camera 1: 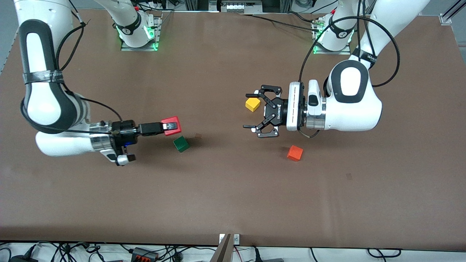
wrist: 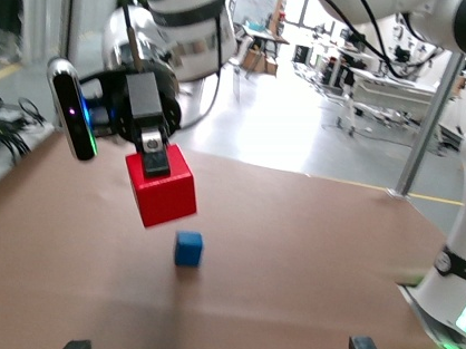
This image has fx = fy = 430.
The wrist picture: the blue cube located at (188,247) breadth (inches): 2
